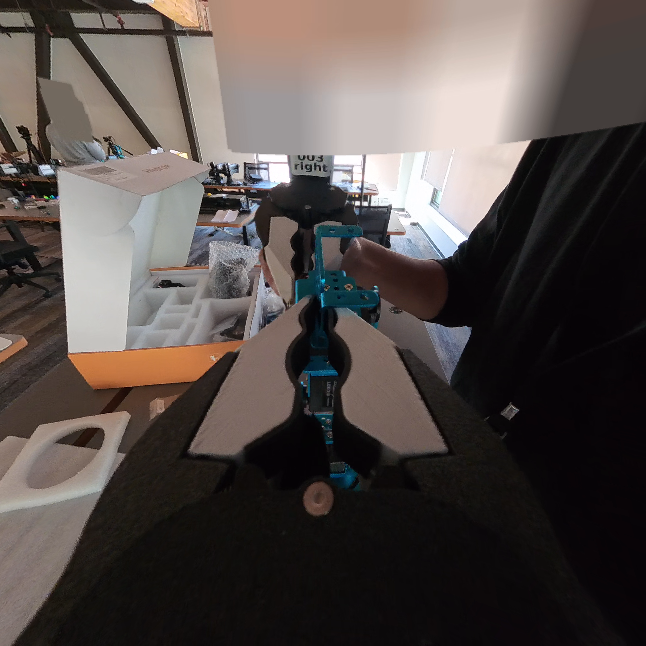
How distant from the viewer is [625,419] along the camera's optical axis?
16.0 cm

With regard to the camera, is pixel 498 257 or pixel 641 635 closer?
pixel 641 635

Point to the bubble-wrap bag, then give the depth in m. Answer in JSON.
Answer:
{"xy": [229, 267], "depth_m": 0.652}

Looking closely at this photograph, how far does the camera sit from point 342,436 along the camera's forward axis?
0.075 m

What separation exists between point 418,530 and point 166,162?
24.08 inches

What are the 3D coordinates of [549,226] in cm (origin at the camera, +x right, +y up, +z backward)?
(19.6, 8.3, -23.5)

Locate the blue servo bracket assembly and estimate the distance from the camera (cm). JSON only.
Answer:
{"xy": [335, 296], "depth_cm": 12.0}

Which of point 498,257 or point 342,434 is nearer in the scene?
point 342,434

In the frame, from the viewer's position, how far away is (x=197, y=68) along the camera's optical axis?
481.2 centimetres

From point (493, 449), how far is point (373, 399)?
30 mm

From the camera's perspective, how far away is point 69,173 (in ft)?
0.981

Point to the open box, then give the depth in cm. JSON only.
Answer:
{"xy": [104, 245], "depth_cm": 34.3}

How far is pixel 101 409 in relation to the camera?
450 millimetres

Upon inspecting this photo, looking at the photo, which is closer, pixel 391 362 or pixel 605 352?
pixel 391 362

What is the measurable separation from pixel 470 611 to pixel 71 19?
25.858 feet

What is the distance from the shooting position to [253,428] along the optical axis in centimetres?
6.8

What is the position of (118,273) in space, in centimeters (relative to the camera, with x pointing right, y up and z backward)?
(-27.6, 6.7, -36.5)

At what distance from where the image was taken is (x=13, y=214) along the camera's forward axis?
101.63 inches

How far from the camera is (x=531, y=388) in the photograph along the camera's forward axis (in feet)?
0.704

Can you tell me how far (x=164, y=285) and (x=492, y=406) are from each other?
713 mm
